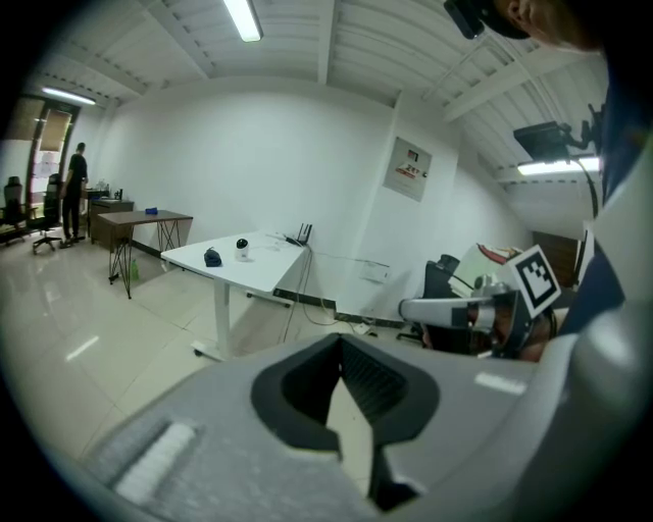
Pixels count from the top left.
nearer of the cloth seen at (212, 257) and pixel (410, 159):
The cloth seen at (212, 257)
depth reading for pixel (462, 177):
5.2 ft
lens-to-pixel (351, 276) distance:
5.3 ft
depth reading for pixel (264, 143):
4.4 ft
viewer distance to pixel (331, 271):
5.8 ft
